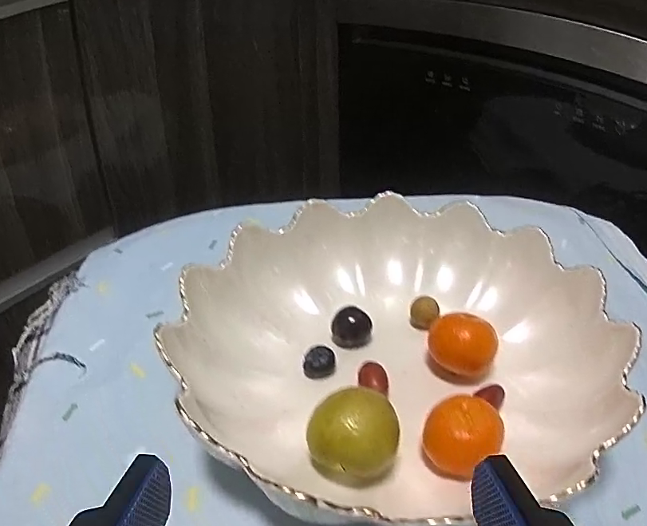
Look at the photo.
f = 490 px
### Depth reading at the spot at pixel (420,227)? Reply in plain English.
387 millimeters.

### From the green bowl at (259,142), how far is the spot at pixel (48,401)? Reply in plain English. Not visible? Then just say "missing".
missing

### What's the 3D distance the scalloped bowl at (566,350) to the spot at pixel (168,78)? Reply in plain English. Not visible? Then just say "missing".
Close to 555 millimeters.

